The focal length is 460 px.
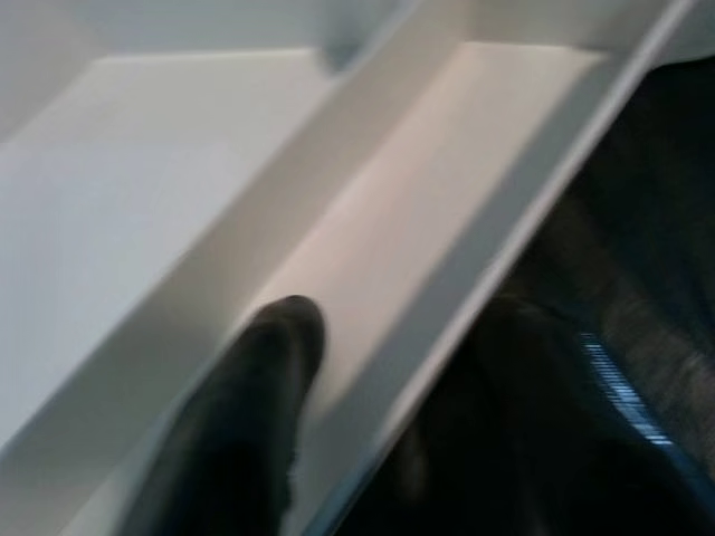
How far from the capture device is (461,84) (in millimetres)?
147

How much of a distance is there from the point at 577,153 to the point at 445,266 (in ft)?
0.12

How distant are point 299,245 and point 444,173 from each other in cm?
4.4

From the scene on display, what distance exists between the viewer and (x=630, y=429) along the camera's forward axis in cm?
6.3

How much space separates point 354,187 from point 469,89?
4.9 centimetres

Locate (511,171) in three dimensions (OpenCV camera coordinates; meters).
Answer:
(0.037, -0.025, 0.115)

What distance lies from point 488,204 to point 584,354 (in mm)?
48

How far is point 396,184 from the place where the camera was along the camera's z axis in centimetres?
13.4

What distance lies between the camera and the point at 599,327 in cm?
9.6

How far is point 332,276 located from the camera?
122mm

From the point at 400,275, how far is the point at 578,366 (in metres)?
0.05

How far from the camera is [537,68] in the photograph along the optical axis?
0.14 m

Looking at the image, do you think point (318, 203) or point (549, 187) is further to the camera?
point (318, 203)

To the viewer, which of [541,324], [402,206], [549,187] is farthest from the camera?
[402,206]

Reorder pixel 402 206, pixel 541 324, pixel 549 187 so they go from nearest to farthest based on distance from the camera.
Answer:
pixel 541 324 → pixel 549 187 → pixel 402 206

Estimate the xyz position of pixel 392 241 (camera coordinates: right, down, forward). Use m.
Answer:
(0.008, -0.008, 0.121)

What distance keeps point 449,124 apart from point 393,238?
45 mm

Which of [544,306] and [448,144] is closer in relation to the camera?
[544,306]

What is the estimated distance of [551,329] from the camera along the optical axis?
0.251ft

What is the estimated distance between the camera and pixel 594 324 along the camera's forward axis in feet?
0.32

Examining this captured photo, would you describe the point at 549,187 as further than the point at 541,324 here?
Yes

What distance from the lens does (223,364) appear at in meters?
0.07

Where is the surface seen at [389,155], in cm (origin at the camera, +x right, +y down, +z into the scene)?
(0.8, -3.6, 14.0)
